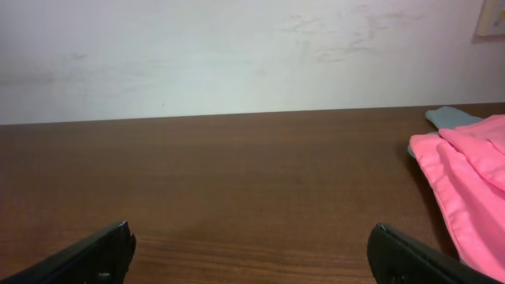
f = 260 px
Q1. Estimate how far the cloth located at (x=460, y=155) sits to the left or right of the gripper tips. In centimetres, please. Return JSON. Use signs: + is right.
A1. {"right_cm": 28.0}

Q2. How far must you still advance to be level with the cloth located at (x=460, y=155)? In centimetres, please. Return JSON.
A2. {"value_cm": 23.1}

